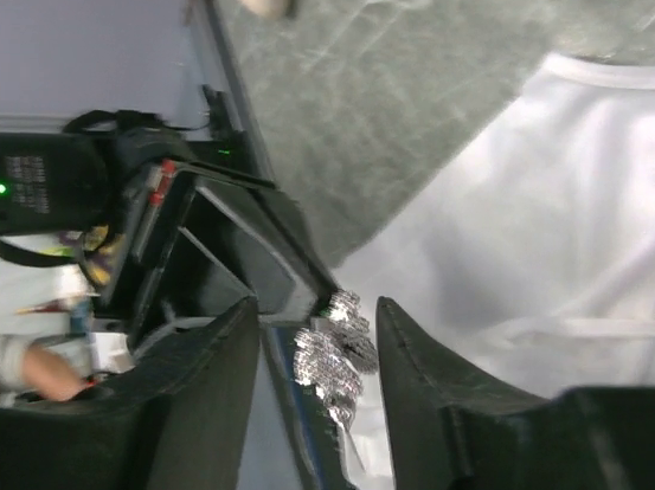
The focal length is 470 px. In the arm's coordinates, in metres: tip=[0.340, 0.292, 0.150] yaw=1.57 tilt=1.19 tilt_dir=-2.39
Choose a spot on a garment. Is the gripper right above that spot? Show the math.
Garment: at (545, 258)
Spot straight below the gripper: (330, 305)
Error right in the picture ≈ -0.012 m, after correcting for the viewing angle (in raw pixels, the point is right of the landing spot)
Error up in the picture ≈ 0.004 m
Picture right, in the arm's axes = (cos(yaw), sin(yaw)) = (cos(1.57), sin(1.57)) = (0.001, 1.000)
Picture up, in the arm's axes = (-sin(yaw), cos(yaw)) = (-1.000, 0.001)
Move = error right × picture right + error up × picture up = -0.012 × (0.001, 1.000) + 0.004 × (-1.000, 0.001) = (-0.004, -0.012) m
Target = tip + move = (0.340, 0.292) + (-0.004, -0.012) = (0.336, 0.280) m
Distance to move = √((-0.004)² + (-0.012)²) = 0.013 m
Lined up (within 0.02 m)? 0.013 < 0.02, so yes
